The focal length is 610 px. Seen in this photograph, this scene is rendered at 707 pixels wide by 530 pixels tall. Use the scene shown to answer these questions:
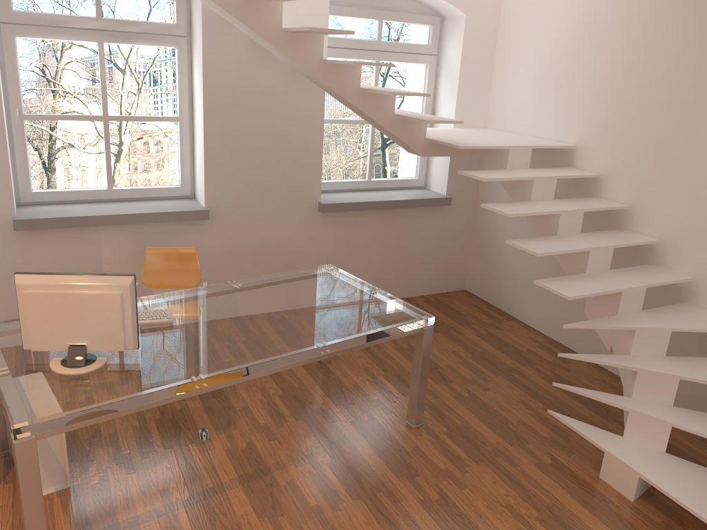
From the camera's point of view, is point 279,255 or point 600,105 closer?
point 600,105

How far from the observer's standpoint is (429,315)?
3657 mm

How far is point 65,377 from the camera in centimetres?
272

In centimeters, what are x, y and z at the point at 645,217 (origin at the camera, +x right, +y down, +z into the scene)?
(207, -34, 435)

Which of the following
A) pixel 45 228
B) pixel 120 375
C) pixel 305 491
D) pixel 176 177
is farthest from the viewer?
pixel 176 177

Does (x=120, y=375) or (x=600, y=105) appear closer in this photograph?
(x=120, y=375)

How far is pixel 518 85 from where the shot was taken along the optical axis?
5.35m

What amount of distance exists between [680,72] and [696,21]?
314 mm

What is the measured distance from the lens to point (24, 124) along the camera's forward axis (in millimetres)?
4354

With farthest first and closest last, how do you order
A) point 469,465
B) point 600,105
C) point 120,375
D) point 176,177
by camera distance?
point 176,177 > point 600,105 > point 469,465 > point 120,375

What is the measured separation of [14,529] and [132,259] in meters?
2.22

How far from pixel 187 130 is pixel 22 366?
260 cm

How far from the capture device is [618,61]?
4.42 metres

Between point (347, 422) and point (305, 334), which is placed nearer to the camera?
point (305, 334)

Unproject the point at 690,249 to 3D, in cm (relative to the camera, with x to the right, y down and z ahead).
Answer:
(224, -10, 406)

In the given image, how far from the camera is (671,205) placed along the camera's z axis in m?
4.16

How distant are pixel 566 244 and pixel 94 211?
3.33m

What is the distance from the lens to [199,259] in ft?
16.1

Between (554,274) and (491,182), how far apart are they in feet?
3.68

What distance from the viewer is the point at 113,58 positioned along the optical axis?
6.06 meters

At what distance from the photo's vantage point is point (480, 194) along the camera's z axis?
5944 mm

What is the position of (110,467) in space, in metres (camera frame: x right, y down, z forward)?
(-1.31, 1.09, 3.30)

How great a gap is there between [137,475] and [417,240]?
3.40 metres
